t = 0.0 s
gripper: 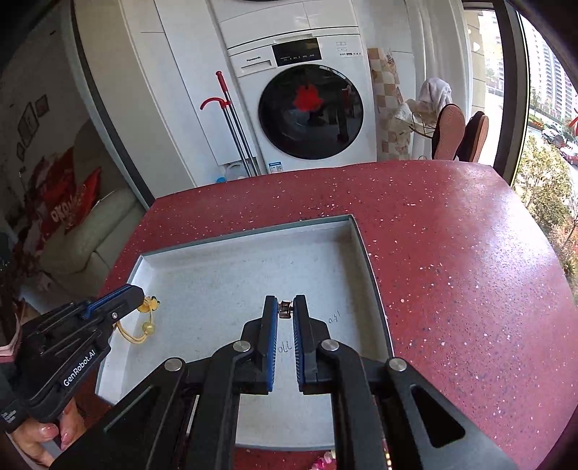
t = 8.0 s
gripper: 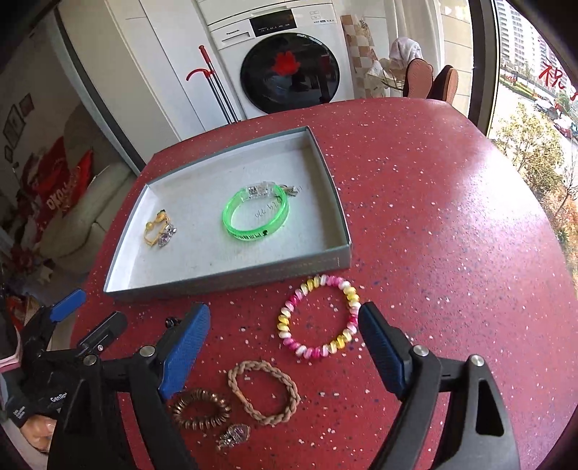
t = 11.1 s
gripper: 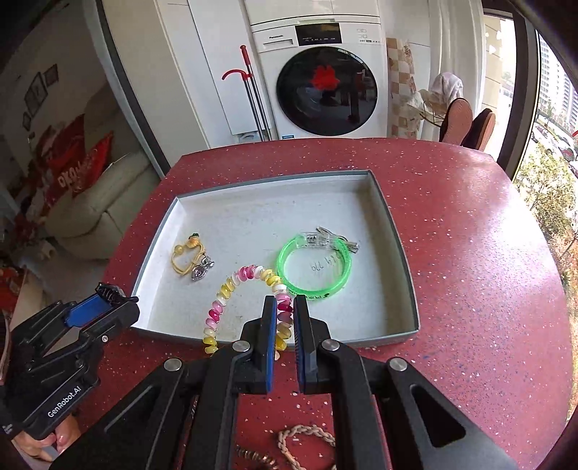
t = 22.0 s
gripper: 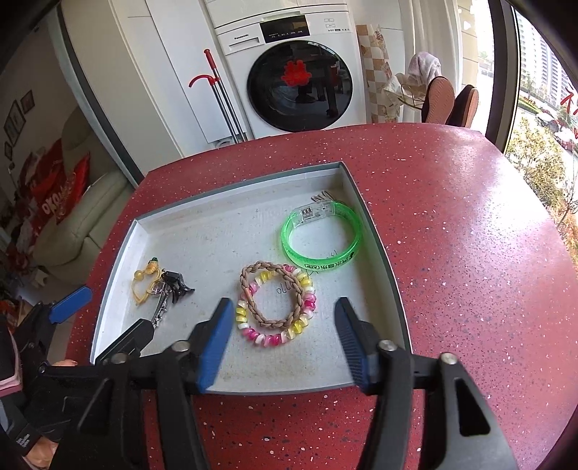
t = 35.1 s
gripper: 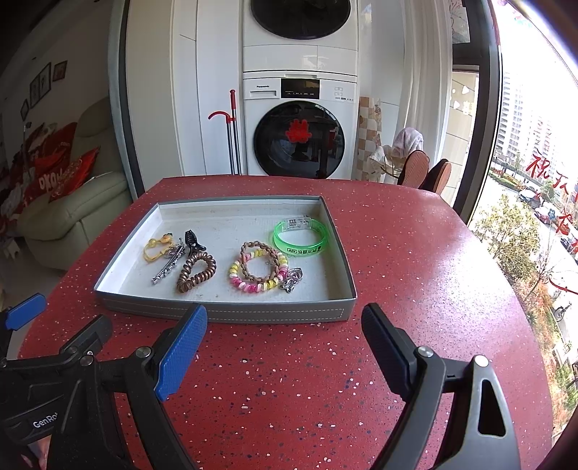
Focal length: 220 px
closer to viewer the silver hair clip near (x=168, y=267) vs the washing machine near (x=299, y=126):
the silver hair clip
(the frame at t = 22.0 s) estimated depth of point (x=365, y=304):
16.5 cm
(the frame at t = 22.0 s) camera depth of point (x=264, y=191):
25.6 cm
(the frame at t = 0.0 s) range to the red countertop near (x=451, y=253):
20.4 cm
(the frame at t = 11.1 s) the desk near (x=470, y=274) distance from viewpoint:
18.8 cm
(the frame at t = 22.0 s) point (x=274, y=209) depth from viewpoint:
25.3 cm
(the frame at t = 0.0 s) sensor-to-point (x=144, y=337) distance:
20.6 cm
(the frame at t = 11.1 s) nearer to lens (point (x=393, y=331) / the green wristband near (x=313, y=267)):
point (x=393, y=331)
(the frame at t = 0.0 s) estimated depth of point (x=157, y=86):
61.6 cm
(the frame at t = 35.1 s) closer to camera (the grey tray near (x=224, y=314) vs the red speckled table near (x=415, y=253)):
the grey tray
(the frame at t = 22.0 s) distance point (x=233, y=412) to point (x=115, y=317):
18.1 cm
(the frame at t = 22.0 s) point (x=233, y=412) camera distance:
13.9 cm
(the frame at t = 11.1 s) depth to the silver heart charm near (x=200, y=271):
25.5 cm
